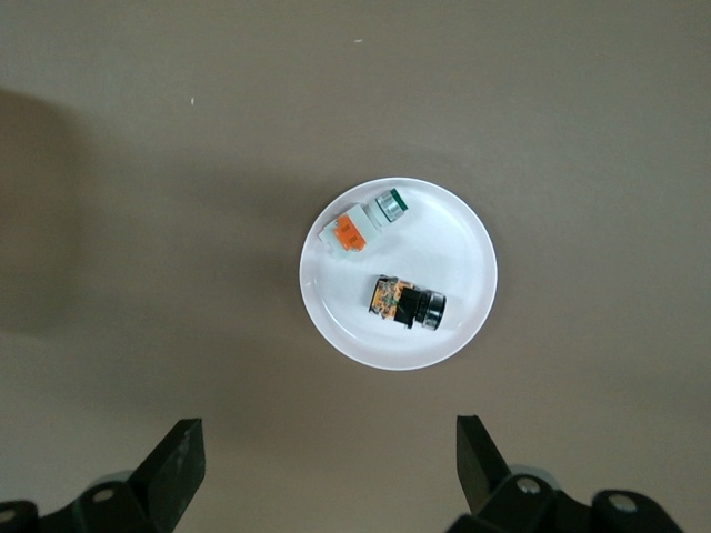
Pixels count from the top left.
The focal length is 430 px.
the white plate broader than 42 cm No
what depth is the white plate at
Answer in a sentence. That's 40.8 cm.
